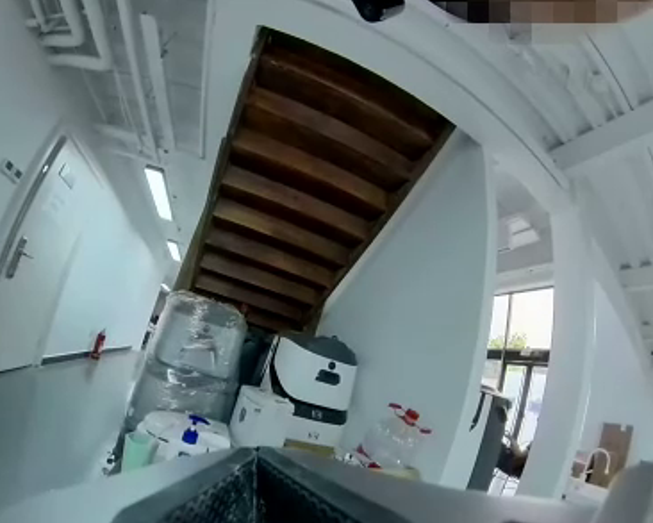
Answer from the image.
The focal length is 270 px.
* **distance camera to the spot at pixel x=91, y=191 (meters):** 1.99
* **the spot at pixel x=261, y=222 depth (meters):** 2.01
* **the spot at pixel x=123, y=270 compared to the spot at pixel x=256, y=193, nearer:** spot at pixel x=256, y=193
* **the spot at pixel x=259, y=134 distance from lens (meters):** 1.69
